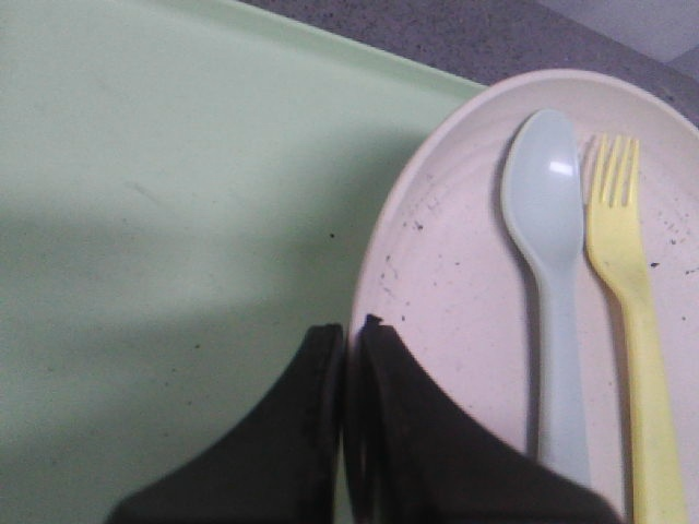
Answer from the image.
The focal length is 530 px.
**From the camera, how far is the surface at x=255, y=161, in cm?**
Roughly 21.1 cm from the viewpoint.

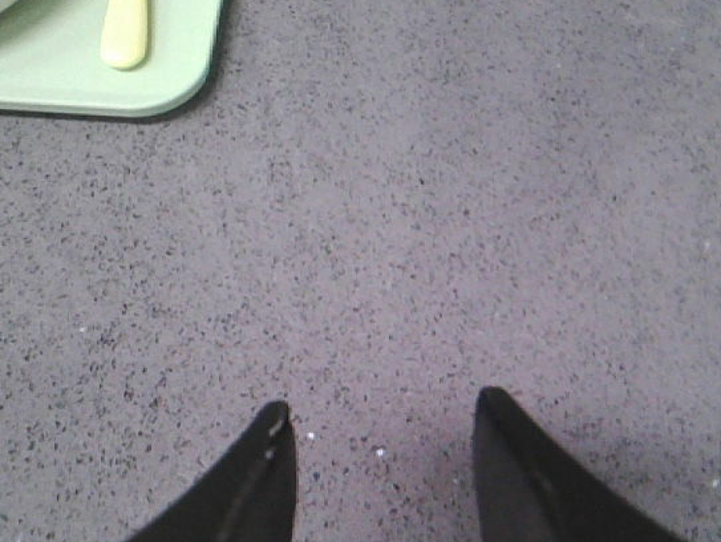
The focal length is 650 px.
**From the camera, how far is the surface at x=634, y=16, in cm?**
Roughly 36.9 cm from the viewpoint.

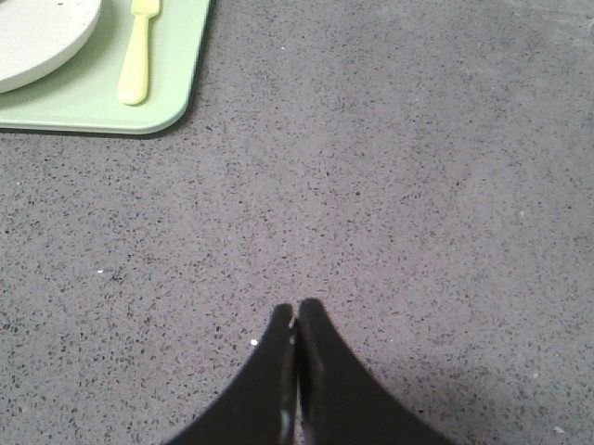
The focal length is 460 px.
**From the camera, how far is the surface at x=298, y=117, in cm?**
Roughly 36.0 cm from the viewpoint.

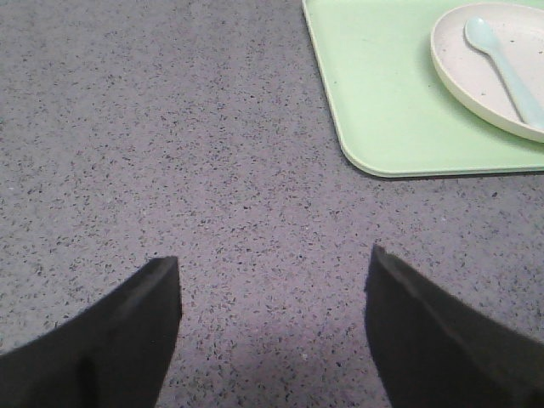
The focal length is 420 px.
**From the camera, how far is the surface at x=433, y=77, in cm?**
Roughly 40.6 cm from the viewpoint.

